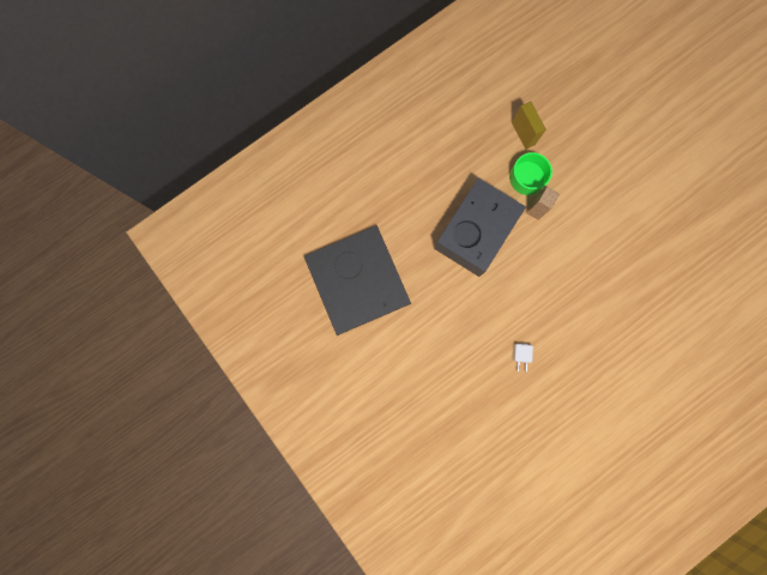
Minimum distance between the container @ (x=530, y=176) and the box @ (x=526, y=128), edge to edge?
1.8 cm
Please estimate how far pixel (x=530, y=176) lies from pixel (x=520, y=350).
28.9 cm
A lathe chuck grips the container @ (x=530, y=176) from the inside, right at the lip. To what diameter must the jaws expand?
5.6 cm
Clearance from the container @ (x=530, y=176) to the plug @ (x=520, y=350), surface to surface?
24.7 cm
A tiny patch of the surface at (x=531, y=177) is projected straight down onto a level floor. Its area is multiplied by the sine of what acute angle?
90°
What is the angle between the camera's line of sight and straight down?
7°
